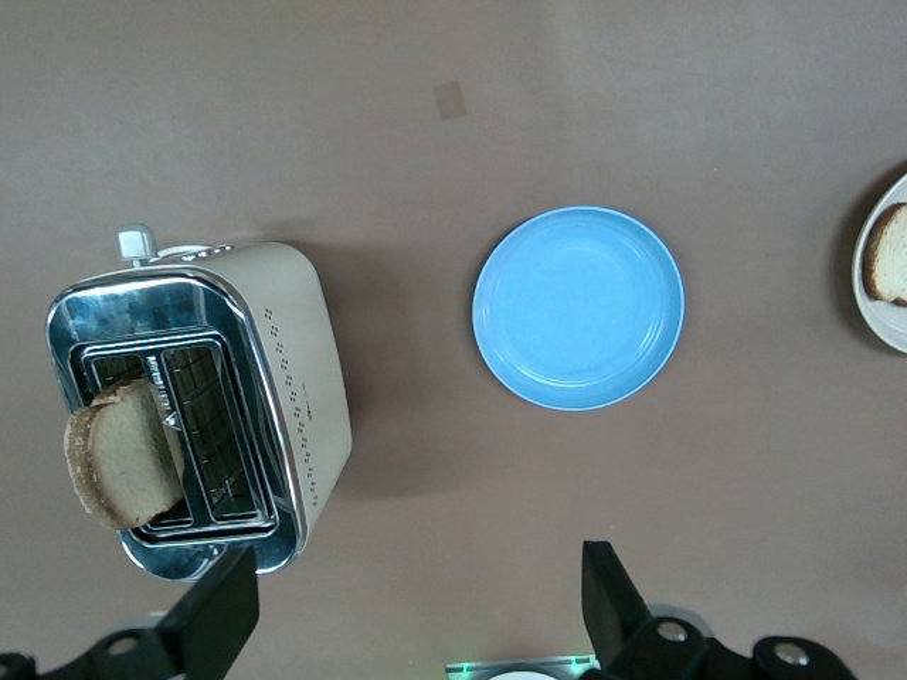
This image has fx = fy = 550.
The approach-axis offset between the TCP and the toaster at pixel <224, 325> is 21.2cm.
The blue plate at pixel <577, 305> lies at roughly 53.4cm from the camera.
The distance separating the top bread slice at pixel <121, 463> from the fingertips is 30.8cm.
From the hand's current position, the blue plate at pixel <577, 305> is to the right.
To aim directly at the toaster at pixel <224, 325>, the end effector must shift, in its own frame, up.
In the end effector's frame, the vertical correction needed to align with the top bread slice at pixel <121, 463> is 3.8cm down.
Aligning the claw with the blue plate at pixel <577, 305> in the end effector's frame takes 12.6cm right and 6.9cm up.
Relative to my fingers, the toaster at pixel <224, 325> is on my left.
